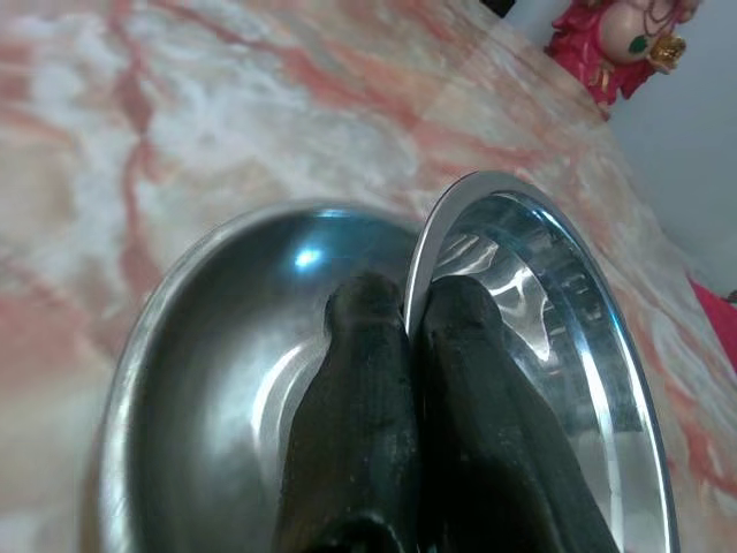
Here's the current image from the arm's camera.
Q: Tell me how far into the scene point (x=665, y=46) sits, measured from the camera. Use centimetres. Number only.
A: 104.9
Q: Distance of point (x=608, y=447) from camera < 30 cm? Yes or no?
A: yes
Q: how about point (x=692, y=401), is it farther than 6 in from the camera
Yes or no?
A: yes
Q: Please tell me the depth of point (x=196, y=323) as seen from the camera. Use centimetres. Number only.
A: 14.1
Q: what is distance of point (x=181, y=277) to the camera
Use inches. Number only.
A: 5.5
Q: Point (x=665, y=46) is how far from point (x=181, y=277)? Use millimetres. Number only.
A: 1274
